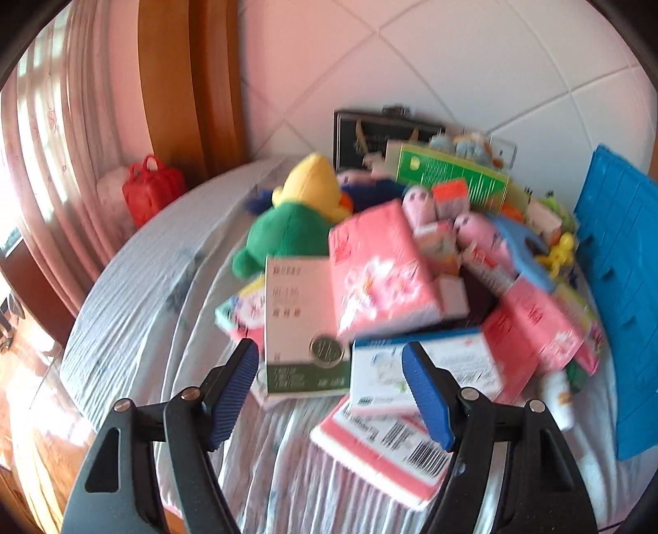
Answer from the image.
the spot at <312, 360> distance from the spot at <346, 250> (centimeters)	10.3
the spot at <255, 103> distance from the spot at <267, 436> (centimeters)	89.0
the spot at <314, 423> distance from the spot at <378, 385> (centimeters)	8.7
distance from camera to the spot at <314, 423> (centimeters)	21.4
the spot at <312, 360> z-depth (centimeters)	20.7
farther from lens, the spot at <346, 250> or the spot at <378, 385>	spot at <346, 250>
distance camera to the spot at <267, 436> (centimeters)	20.4
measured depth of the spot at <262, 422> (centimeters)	21.4
